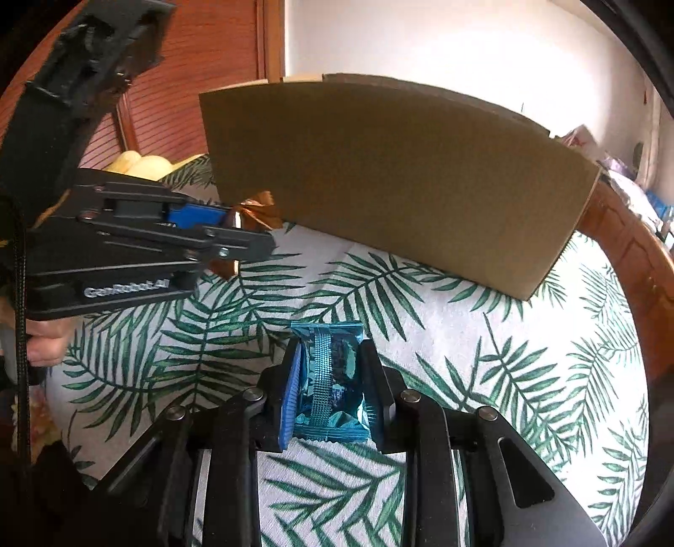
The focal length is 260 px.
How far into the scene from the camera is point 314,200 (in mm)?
193

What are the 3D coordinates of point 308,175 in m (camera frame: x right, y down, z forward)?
(-0.015, -0.075, 0.178)

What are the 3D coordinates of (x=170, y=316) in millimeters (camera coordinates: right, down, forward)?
(-107, 25, 151)

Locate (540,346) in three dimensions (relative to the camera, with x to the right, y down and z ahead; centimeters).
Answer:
(15.0, 4.8, 13.5)

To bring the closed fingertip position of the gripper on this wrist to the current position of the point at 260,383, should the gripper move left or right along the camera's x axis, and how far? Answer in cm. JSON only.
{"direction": "left", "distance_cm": 2.6}

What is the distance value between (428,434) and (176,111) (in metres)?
1.02

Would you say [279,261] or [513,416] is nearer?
[513,416]

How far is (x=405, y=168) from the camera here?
14.2 cm

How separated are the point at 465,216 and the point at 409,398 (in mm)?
120

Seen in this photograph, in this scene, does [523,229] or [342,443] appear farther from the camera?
[523,229]

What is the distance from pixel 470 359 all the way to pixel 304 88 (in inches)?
7.62

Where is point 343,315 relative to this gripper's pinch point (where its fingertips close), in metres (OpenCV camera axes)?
(0.007, -0.014, 0.027)

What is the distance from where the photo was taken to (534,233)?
12.5 cm

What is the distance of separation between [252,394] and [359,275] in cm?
11.9

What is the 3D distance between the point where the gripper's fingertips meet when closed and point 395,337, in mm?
41

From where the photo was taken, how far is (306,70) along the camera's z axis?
1577 millimetres

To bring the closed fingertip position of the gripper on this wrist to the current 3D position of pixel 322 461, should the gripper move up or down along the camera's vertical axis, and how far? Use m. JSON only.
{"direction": "down", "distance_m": 0.047}

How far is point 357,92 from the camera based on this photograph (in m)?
0.12

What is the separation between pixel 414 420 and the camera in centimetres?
6.9

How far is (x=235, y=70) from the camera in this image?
2.512ft

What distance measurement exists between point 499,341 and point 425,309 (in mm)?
57

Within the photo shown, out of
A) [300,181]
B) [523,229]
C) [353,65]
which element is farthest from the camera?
[353,65]

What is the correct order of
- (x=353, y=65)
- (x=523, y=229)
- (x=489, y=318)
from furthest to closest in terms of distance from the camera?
(x=353, y=65) → (x=489, y=318) → (x=523, y=229)

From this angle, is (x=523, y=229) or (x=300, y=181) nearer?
(x=523, y=229)

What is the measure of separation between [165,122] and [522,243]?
0.98m

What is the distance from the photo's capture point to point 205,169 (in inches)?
12.84

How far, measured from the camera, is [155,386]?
11.6cm
